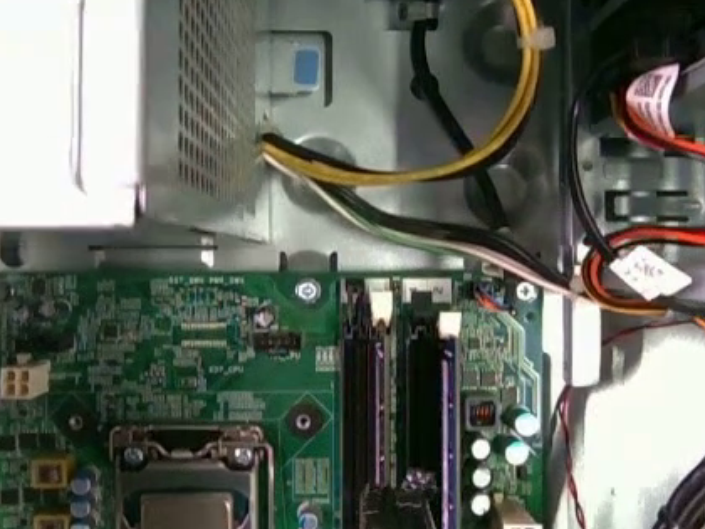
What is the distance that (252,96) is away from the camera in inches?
7.38

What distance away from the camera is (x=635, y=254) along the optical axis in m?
0.148

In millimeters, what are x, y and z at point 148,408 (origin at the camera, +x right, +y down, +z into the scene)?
(-68, 48, 222)

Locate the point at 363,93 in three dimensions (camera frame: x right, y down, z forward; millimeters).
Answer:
(4, -60, 233)

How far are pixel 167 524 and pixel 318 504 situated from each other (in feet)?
0.162

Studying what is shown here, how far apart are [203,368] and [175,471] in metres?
0.034

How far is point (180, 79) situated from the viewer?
9.9cm

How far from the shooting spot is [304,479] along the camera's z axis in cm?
22.3

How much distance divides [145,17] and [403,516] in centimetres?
10.4

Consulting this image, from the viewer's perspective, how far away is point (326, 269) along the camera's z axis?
231 millimetres

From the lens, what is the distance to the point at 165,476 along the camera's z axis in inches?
8.53

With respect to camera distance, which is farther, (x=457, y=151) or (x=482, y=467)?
(x=457, y=151)

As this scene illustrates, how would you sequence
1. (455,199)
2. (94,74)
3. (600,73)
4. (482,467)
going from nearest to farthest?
(94,74) → (600,73) → (482,467) → (455,199)

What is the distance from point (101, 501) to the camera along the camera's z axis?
219mm

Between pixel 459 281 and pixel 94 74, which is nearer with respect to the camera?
pixel 94 74

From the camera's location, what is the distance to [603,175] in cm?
22.9

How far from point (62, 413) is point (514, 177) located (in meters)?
0.174

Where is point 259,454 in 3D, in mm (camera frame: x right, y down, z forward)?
(-31, 62, 220)

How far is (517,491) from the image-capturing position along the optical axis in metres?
0.223

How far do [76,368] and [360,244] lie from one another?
0.104 metres

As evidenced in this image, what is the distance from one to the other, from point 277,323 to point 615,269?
108 millimetres

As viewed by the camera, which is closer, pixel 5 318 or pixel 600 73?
pixel 600 73

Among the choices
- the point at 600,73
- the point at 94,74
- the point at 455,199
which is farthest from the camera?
the point at 455,199
